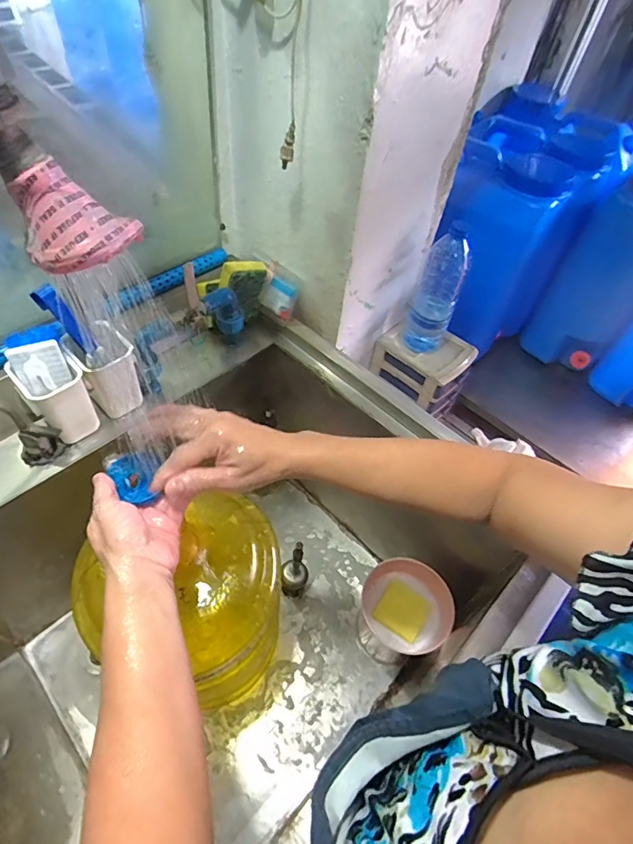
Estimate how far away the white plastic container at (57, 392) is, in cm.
60.3
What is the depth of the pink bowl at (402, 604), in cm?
76.2
